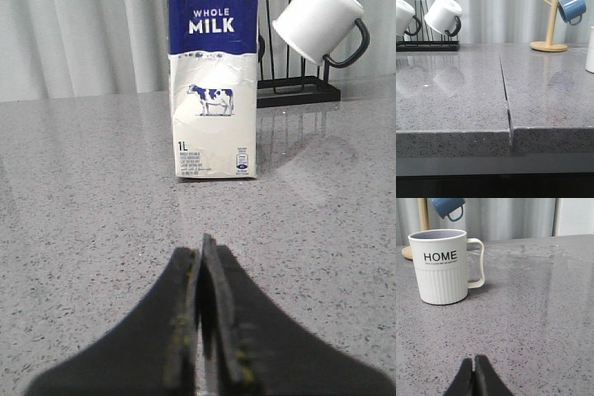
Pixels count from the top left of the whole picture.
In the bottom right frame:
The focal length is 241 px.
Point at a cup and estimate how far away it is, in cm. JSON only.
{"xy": [442, 266], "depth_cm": 33.2}
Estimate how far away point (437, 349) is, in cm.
26.5
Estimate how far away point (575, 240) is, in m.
0.714
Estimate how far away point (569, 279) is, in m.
0.436
